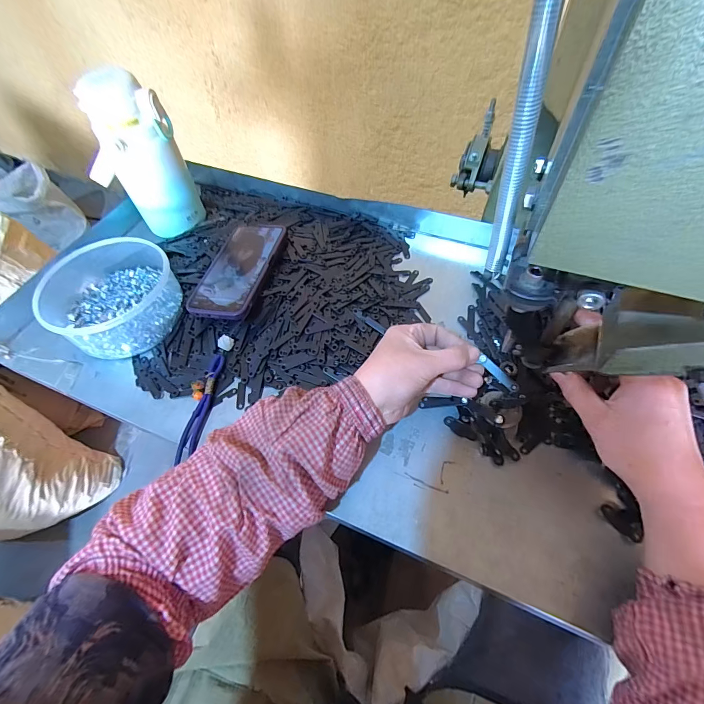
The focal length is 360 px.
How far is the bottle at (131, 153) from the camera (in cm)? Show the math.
Opposite edges: (97, 68), (166, 239)
Actual size: about 24.9 cm
Size in pixels = sqrt((166 - 97)^2 + (239 - 68)^2) = 184 px
Depth = focal length * actual size / size in pixels = 360 * 24.9 / 184 = 48.7 cm
